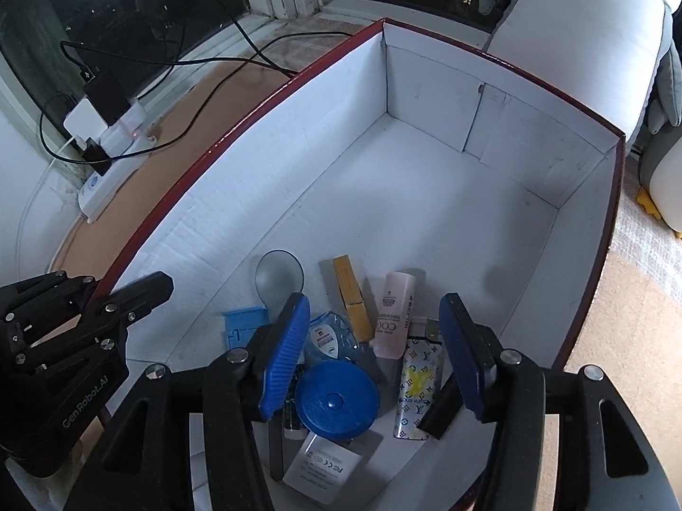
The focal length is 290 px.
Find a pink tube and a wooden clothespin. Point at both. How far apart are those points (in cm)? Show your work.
Pink tube: at (396, 314), depth ≈ 17.3 cm
Wooden clothespin: at (351, 298), depth ≈ 18.5 cm
Gap in the image plane ≈ 2.9 cm
Depth gap = 18.5 − 17.3 = 1.2 cm
Straight-line distance = √(gap in the image plane² + depth gap²) = √(2.9² + 1.2²) = 3.1 cm
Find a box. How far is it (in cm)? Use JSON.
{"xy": [467, 227], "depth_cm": 21.7}
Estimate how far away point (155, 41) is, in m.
0.274
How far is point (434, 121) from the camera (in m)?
0.239
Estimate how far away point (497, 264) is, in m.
0.203
